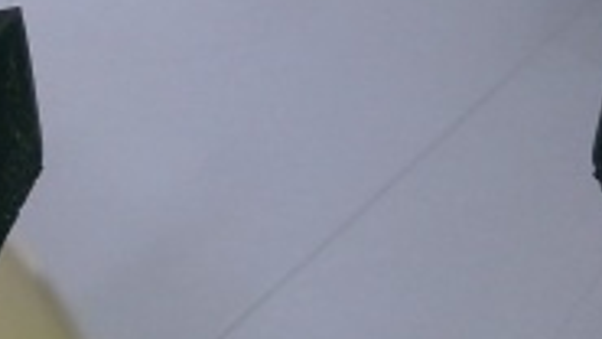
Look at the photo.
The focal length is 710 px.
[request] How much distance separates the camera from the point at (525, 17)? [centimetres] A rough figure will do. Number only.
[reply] 42
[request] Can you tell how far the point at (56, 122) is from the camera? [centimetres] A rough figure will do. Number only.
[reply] 31
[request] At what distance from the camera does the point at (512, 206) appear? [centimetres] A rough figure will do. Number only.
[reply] 33
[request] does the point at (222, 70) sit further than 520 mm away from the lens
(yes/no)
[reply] no
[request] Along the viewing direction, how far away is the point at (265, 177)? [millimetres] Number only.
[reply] 314
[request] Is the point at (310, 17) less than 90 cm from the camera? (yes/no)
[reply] yes
